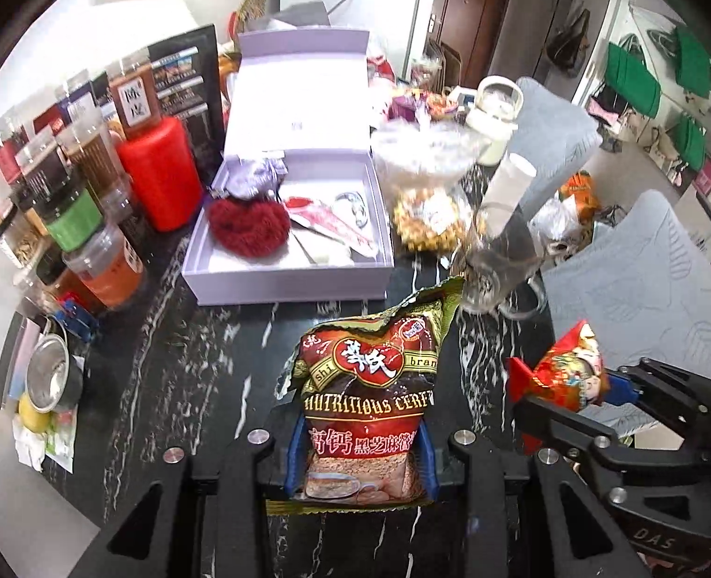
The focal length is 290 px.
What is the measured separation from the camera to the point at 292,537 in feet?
0.60

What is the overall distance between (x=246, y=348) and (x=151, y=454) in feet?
0.53

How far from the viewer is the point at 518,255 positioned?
29.2 centimetres

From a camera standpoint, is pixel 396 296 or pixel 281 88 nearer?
pixel 396 296

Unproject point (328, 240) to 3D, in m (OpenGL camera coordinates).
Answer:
(-0.033, 0.058, -0.344)

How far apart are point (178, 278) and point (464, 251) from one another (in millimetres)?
343

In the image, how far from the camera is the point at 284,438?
76 mm

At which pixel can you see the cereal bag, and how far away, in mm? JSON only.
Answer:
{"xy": [369, 403], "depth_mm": 83}

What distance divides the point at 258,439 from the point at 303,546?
21.4 cm

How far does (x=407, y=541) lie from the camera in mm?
186

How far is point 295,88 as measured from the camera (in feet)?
1.24

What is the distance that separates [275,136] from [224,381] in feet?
1.13

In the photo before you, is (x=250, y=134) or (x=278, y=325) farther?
(x=250, y=134)

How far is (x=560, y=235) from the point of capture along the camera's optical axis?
141.7 cm

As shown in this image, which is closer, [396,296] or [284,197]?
[396,296]

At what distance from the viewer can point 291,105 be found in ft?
1.24

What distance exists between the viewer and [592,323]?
1.376ft

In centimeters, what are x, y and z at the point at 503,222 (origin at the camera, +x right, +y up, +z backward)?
(17.2, 8.0, -29.8)
